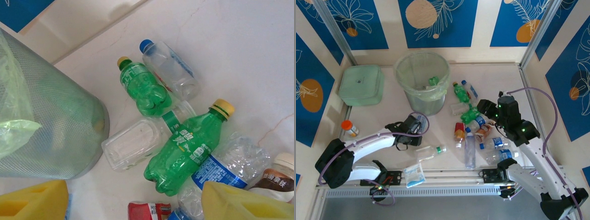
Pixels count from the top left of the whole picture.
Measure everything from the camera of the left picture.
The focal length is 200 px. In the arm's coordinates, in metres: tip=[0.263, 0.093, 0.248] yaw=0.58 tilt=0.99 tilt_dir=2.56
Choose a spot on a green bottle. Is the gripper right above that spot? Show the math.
Green bottle: at (186, 147)
Spot straight below the gripper: (221, 200)
Offset right in the image ≈ -0.024 m
Offset up in the image ≈ 0.067 m
Image right, in the arm's axes = (cos(yaw), sin(yaw)) = (cos(0.58), sin(0.58)) = (0.836, 0.548)
Image up, in the arm's axes = (-sin(yaw), cos(yaw)) = (-0.548, 0.836)
Move = offset right × image right + offset up × image up = -0.024 × (0.836, 0.548) + 0.067 × (-0.548, 0.836) = (-0.057, 0.043) m
Target = tip + move = (0.263, 0.093) + (-0.057, 0.043) = (0.206, 0.136) m
Length of the move = √((-0.057)² + 0.043²) = 0.071 m
Lined up (within 0.02 m)? 0.071 ≥ 0.02, so no
